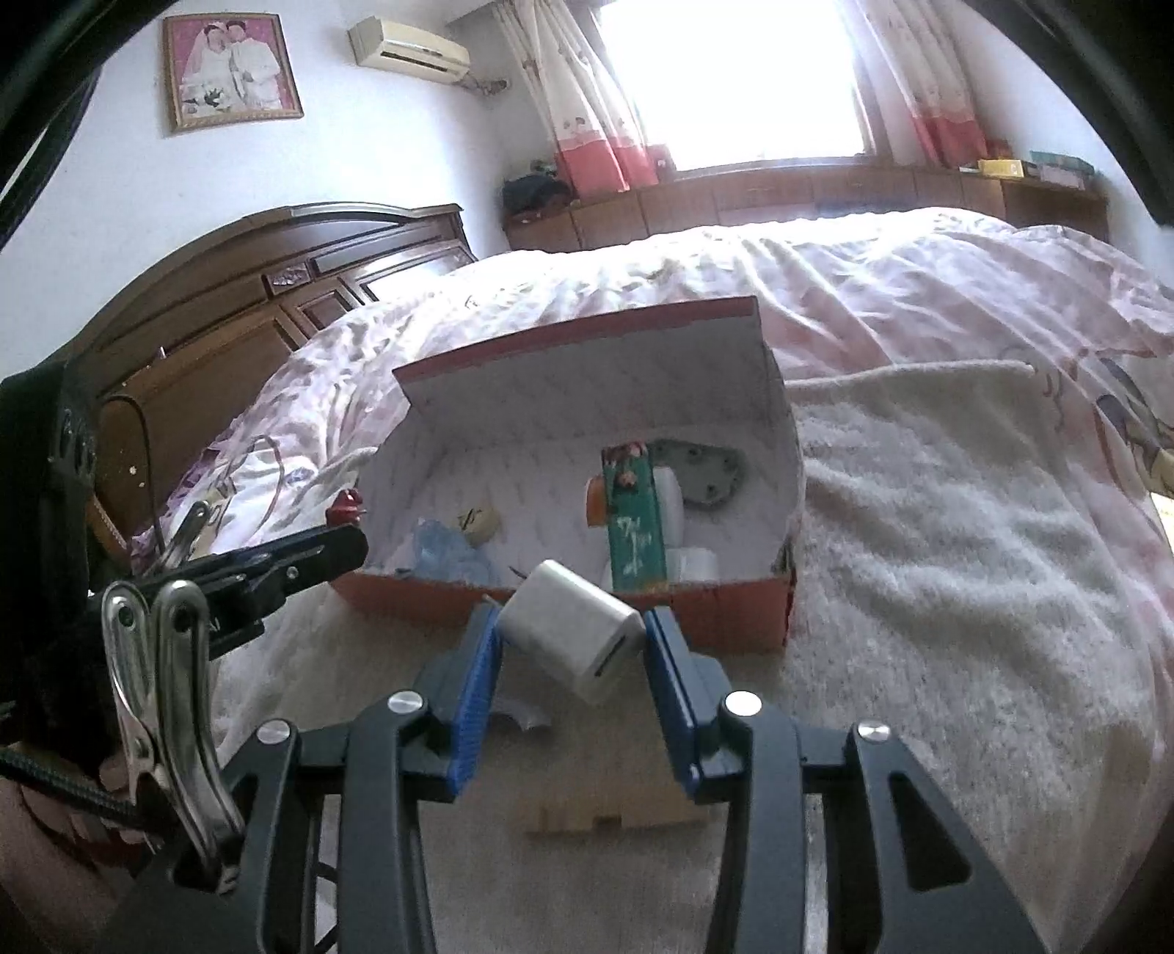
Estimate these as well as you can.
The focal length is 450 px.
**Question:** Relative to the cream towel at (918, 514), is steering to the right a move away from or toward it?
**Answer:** Toward.

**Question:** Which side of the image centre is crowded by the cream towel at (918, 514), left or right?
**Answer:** Right.

